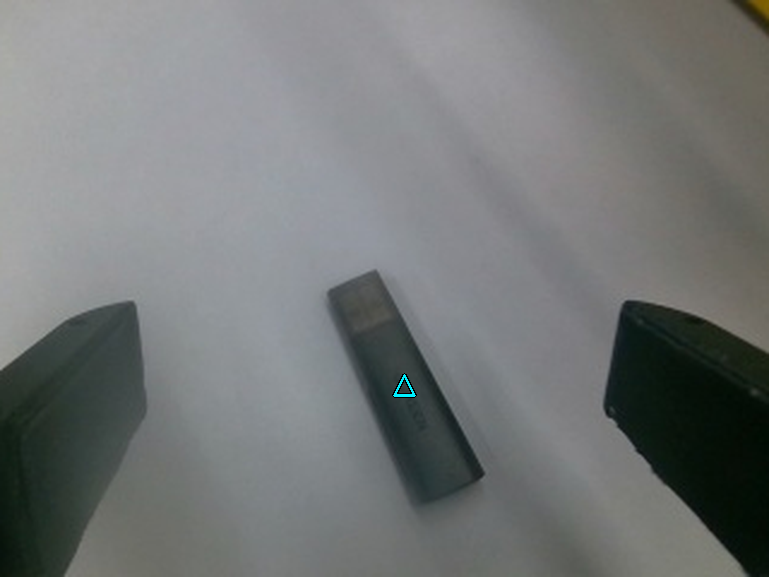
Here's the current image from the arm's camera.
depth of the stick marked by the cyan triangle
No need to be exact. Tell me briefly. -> About 14cm from the camera.
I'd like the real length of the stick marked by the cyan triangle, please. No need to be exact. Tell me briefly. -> About 6cm, I think.
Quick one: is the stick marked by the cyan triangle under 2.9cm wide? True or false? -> true
